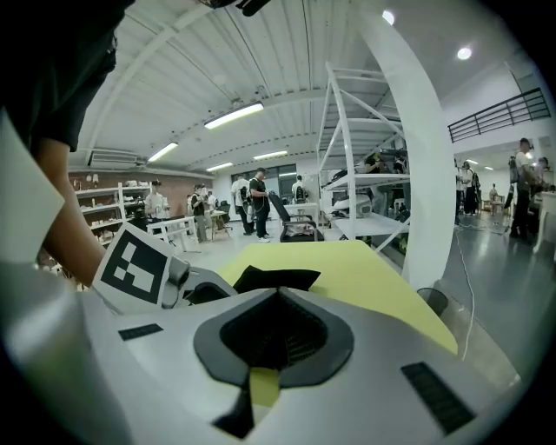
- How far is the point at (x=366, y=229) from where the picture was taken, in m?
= 0.958
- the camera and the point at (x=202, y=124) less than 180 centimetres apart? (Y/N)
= N
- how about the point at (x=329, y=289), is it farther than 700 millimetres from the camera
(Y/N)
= N
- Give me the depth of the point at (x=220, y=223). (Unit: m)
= 3.870
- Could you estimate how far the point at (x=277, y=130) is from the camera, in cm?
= 323.4
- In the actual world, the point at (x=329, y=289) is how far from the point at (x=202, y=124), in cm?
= 365.2
